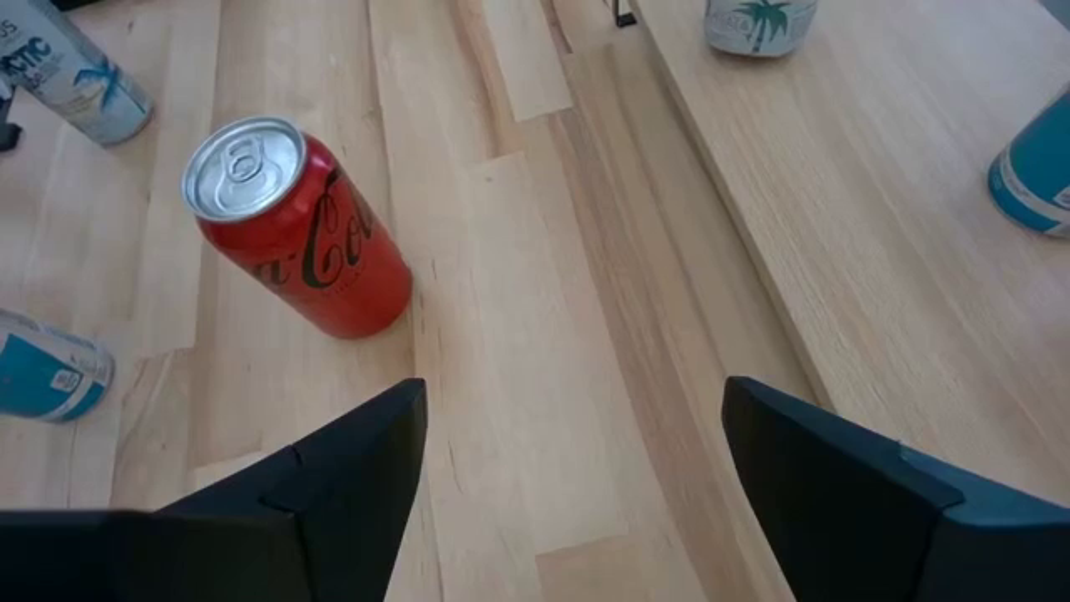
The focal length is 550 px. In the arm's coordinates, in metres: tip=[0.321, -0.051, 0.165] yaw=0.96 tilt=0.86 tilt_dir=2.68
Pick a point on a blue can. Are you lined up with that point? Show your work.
Blue can: pixel (1030, 168)
Spot straight below the gripper: (612, 511)
Offset right in the picture: about 0.184 m
Offset up in the picture: about 0.123 m
Picture right, in the arm's axes = (cos(yaw), sin(yaw)) = (cos(0.96), sin(0.96)) = (0.574, 0.819)
Picture up, in the arm's axes = (-sin(yaw), cos(yaw)) = (-0.819, 0.574)
Move = offset right * picture right + offset up * picture up = 0.184 * (0.574, 0.819) + 0.123 * (-0.819, 0.574) = (0.005, 0.221) m
Goal = tip + move = (0.321, -0.051) + (0.005, 0.221) = (0.326, 0.170) m
Length of the move = sqrt(0.005^2 + 0.221^2) = 0.221 m
Lined up (within 0.02 m)? 0.221 >= 0.02, so no
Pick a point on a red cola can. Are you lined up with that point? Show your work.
Red cola can: pixel (288, 219)
Spot straight below the gripper: (612, 511)
Offset right in the picture: about -0.121 m
Offset up in the picture: about 0.098 m
Picture right, in the arm's axes = (cos(yaw), sin(yaw)) = (cos(0.96), sin(0.96)) = (0.574, 0.819)
Picture up, in the arm's axes = (-sin(yaw), cos(yaw)) = (-0.819, 0.574)
Move = offset right * picture right + offset up * picture up = -0.121 * (0.574, 0.819) + 0.098 * (-0.819, 0.574) = (-0.150, -0.043) m
Goal = tip + move = (0.321, -0.051) + (-0.150, -0.043) = (0.171, -0.094) m
Length of the move = sqrt((-0.150)^2 + (-0.043)^2) = 0.156 m
Lined up (within 0.02 m)? 0.156 >= 0.02, so no
